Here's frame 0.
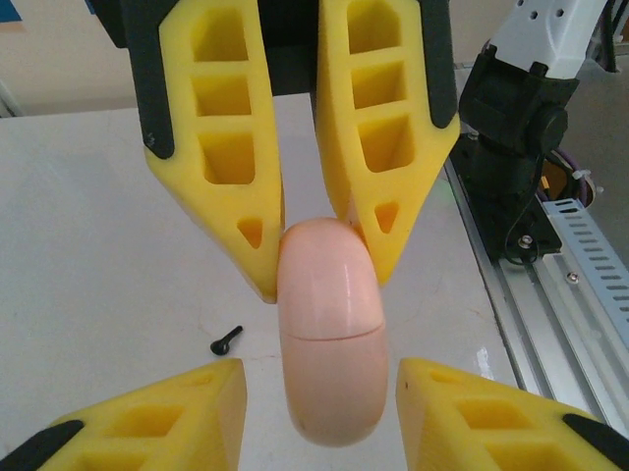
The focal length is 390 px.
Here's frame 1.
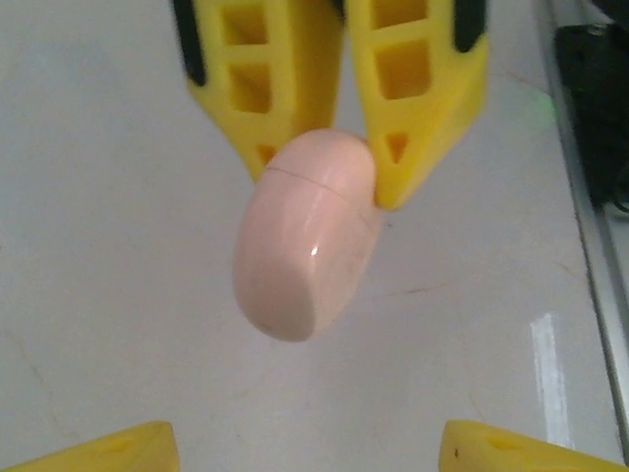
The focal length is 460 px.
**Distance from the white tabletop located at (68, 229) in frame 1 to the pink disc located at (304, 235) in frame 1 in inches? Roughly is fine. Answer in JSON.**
{"estimate_in": 15}

